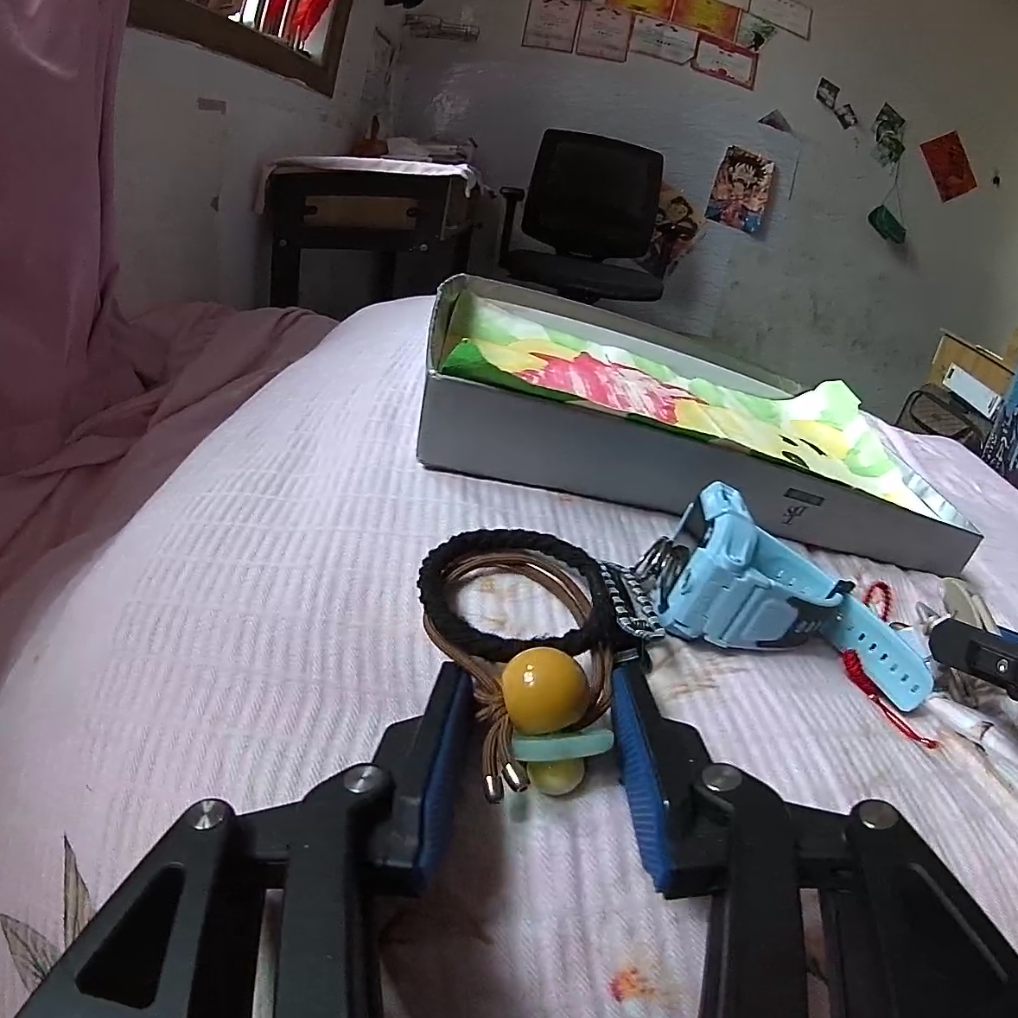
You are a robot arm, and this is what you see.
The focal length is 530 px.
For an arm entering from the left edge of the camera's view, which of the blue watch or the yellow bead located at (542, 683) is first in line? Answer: The yellow bead.
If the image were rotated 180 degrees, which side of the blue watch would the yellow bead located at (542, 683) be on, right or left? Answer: Right.
